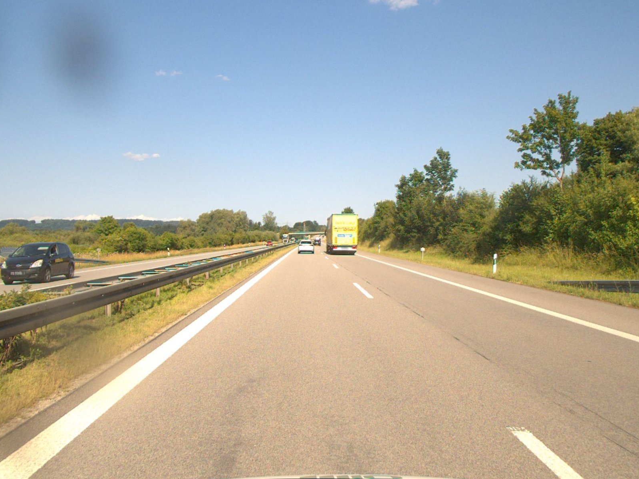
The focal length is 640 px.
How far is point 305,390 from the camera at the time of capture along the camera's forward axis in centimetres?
663

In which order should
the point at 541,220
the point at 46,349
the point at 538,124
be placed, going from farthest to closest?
the point at 541,220 → the point at 538,124 → the point at 46,349

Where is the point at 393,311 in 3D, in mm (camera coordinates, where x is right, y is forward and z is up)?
(1593, 13968, -1487)

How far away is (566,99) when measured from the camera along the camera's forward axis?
34115mm

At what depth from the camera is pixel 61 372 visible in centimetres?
721

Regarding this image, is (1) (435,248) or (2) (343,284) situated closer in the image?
(2) (343,284)

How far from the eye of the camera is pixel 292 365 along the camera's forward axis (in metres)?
7.97

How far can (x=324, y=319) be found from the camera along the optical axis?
1256 cm

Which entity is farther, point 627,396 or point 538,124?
point 538,124

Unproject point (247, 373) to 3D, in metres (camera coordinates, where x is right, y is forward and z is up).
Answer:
(-0.84, 7.44, -1.47)

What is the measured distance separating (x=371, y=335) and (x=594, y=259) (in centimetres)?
1967

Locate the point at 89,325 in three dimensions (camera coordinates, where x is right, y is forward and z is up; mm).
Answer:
(-3899, 10921, -1394)

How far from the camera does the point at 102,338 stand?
31.1ft

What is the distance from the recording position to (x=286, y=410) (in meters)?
5.72

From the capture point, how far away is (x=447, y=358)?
331 inches

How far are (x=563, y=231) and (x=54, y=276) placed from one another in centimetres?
2413

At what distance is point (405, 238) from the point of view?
75.9 meters

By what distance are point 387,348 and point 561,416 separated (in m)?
3.64

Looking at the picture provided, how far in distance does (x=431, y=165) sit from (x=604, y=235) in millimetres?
33494

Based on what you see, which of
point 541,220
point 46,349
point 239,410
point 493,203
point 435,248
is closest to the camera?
point 239,410

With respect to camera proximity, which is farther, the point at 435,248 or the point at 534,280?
the point at 435,248

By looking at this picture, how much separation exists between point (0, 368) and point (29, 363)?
39 centimetres

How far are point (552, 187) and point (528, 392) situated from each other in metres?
29.1
